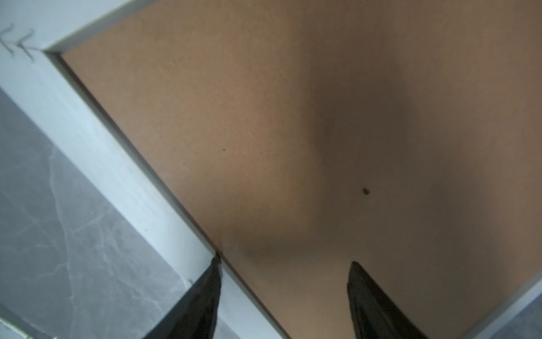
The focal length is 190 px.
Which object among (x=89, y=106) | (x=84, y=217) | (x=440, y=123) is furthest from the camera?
(x=440, y=123)

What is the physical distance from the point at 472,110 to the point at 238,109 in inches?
5.91

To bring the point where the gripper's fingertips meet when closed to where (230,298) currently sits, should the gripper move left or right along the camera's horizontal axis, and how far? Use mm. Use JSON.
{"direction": "left", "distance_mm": 29}

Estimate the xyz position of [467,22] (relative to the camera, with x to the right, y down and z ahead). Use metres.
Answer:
(0.108, -0.078, 0.110)

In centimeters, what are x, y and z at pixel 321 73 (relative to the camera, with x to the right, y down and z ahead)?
(2.0, -4.4, 9.8)

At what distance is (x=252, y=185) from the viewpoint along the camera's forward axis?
0.101 meters

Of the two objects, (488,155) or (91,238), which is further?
(488,155)

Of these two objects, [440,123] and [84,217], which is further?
[440,123]

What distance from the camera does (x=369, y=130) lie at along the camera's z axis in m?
0.110

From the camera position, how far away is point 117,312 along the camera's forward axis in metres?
0.112

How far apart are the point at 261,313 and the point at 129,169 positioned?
0.104 metres

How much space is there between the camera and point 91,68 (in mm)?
77

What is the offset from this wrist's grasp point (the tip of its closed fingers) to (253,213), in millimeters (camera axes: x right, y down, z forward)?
(-16, -25, 10)

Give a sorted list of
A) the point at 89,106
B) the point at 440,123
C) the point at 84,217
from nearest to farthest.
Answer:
1. the point at 89,106
2. the point at 84,217
3. the point at 440,123

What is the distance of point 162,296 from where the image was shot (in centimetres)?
11.7

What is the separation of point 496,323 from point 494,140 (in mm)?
173

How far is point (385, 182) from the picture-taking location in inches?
4.72

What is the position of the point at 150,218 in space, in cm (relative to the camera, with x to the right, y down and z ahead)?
(-6.3, 2.4, 8.8)

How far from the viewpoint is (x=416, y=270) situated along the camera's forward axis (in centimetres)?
14.2

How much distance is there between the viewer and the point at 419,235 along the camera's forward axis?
136 millimetres

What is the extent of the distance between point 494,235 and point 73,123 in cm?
27.9

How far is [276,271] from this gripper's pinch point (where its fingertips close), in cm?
2.4

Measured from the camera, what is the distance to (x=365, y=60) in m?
0.101

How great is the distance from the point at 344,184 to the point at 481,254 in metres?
0.146

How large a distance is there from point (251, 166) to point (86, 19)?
0.083 meters

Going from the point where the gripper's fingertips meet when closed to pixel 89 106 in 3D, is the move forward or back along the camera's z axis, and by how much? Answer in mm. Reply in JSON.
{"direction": "back", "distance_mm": 18}
